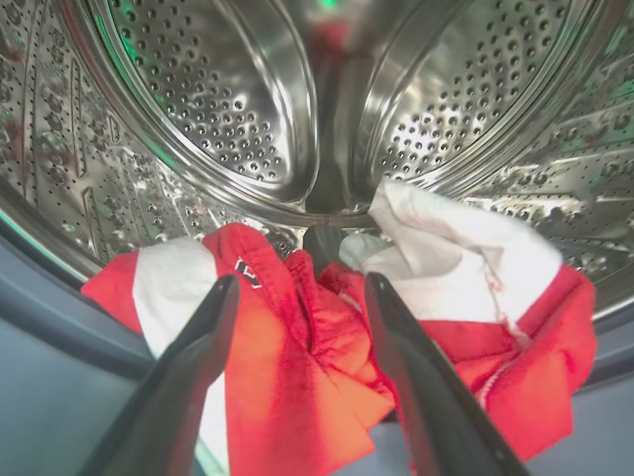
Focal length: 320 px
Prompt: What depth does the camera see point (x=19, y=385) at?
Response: ~4.1 inches

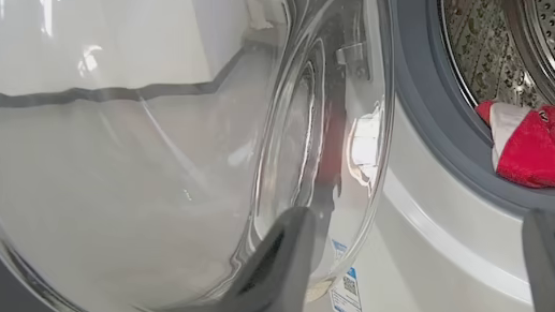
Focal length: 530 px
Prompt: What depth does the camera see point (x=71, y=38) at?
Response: ~9.6 inches

